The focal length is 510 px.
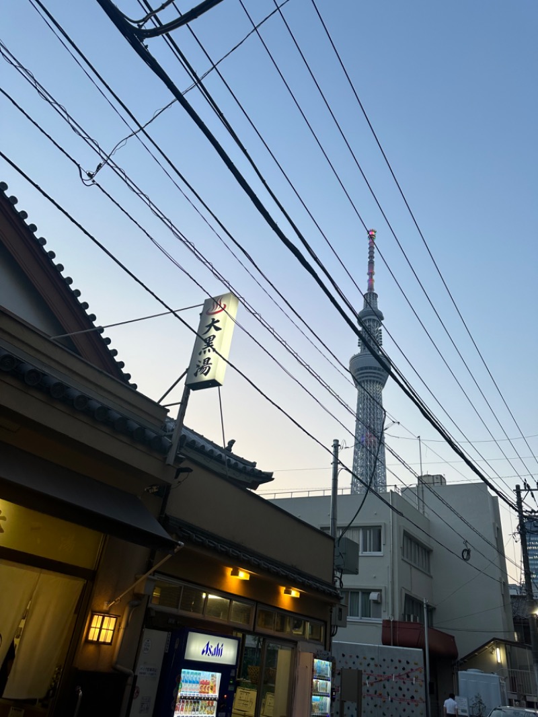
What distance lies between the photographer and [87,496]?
7031mm

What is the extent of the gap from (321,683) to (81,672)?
22.4ft

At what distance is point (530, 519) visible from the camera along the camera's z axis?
826 inches

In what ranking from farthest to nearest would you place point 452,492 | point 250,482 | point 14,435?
1. point 452,492
2. point 250,482
3. point 14,435

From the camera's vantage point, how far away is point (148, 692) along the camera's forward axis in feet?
26.3

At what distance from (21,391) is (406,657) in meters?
17.2

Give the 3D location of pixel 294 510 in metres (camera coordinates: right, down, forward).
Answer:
(1.50, 9.08, 30.23)

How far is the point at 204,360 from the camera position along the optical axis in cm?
971

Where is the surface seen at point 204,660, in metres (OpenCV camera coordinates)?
(-1.07, 4.95, 8.32)

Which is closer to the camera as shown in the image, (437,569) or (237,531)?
(237,531)

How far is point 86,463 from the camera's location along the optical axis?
7801 mm

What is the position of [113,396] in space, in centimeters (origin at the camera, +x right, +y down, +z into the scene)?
(-268, 66, 877)

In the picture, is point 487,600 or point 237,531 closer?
point 237,531

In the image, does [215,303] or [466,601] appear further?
[466,601]

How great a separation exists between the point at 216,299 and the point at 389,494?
2071 cm

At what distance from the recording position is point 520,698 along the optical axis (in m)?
25.1

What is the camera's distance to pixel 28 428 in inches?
273

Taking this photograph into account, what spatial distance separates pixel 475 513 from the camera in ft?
108

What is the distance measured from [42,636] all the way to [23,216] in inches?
301

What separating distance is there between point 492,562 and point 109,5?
112 feet

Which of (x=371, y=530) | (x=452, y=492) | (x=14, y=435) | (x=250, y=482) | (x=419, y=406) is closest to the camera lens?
(x=14, y=435)

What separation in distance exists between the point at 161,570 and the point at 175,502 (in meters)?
1.17

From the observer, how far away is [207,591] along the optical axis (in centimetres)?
977
